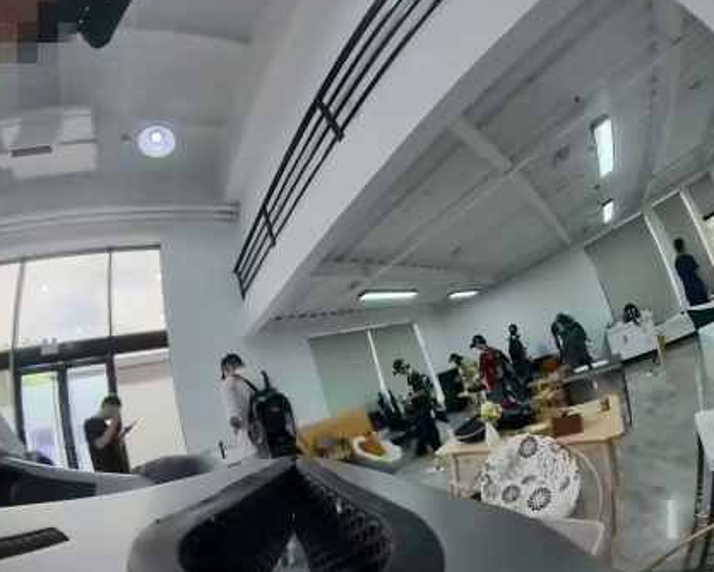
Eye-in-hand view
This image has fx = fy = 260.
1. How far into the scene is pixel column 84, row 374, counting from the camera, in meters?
~2.26 m
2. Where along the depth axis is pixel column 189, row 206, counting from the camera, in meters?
~3.76 m
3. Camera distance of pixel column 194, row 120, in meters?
~3.09 m
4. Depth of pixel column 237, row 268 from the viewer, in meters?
~4.10 m
